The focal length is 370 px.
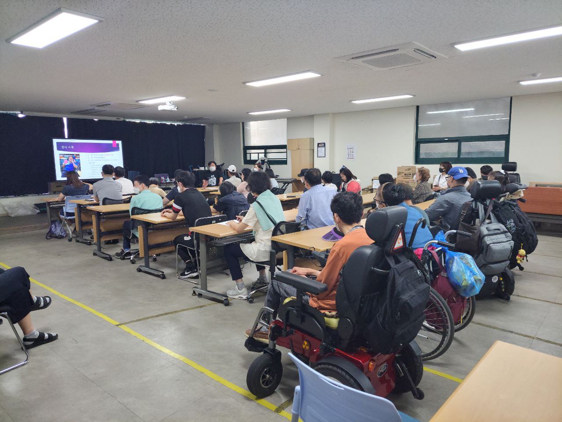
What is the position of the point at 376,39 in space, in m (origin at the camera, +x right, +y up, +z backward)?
(0.90, 1.61, -3.53)

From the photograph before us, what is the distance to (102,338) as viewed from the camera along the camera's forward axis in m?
3.11

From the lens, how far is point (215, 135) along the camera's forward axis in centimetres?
1307

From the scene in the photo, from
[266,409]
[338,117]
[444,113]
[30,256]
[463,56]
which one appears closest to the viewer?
[266,409]

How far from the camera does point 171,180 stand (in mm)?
11742

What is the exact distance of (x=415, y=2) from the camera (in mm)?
2668

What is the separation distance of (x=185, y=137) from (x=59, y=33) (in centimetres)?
962

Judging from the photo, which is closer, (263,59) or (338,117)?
(263,59)

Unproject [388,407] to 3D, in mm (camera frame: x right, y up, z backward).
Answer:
(281, -514, -981)

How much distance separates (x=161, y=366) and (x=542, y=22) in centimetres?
406

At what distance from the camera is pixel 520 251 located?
4070 mm

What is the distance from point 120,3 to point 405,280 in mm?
2619

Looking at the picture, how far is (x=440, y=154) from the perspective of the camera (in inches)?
340

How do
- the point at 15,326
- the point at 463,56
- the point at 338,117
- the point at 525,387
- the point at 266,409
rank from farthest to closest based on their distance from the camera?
the point at 338,117, the point at 463,56, the point at 15,326, the point at 266,409, the point at 525,387

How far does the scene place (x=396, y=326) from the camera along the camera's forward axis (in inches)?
68.3

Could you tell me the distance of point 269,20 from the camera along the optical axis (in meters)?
2.99

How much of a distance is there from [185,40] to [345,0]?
1613 millimetres

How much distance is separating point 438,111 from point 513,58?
4.33m

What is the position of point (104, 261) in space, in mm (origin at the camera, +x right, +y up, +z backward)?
(-2538, -730, -5391)

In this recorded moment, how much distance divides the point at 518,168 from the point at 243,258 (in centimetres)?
647

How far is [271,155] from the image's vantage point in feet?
39.0

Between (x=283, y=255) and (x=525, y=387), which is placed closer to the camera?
(x=525, y=387)

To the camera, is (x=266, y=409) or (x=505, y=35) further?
(x=505, y=35)
